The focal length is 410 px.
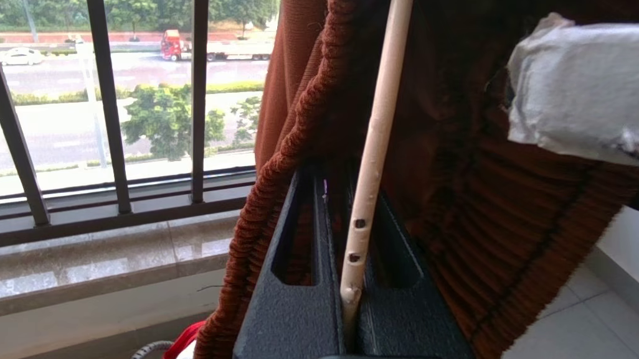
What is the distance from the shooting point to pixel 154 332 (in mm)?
892

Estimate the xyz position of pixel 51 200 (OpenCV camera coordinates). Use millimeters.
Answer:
(-507, 39, 732)

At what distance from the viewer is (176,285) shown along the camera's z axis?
2.643 ft

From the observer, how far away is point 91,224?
29.05 inches

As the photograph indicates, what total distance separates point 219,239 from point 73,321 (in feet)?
1.053

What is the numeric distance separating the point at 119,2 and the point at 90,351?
71.7cm

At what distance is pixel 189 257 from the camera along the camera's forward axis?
0.776 meters

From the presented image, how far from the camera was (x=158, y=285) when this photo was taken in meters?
0.781

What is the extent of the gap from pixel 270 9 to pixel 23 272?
25.12 inches

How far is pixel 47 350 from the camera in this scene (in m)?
0.781

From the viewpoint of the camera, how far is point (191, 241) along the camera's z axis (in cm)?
80.7

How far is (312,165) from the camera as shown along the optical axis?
0.135m

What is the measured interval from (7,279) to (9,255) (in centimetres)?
5.0

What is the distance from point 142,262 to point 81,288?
11.1cm

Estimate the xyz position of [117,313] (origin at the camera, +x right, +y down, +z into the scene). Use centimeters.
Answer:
(-41.1, 27.4, 79.2)

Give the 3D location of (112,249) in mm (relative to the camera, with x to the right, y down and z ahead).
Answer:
(-400, 135, 754)

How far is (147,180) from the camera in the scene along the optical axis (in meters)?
0.793
